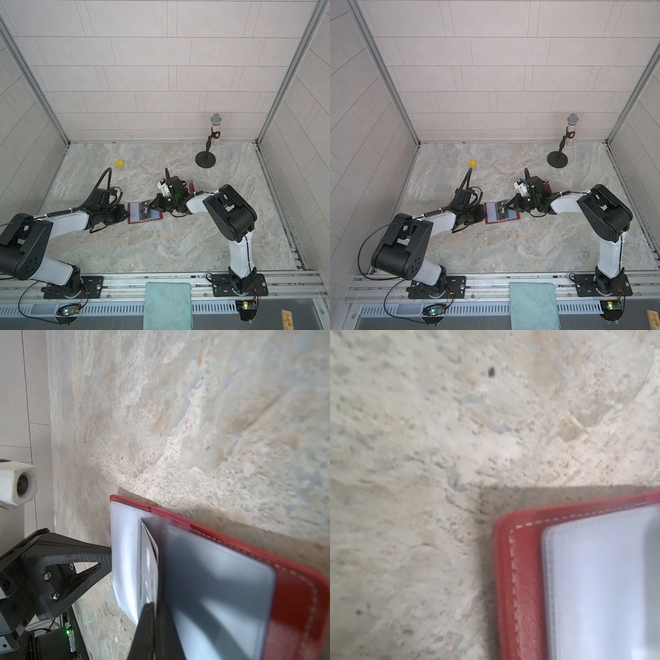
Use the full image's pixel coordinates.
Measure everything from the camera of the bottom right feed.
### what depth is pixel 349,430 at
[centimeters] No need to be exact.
7 cm

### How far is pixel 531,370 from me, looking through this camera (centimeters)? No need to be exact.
9 cm

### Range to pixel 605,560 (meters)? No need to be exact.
0.10 m

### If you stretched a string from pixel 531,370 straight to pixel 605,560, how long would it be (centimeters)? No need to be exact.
5 cm

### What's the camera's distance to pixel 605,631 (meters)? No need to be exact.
0.10 m

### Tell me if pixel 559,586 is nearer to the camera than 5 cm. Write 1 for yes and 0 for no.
0

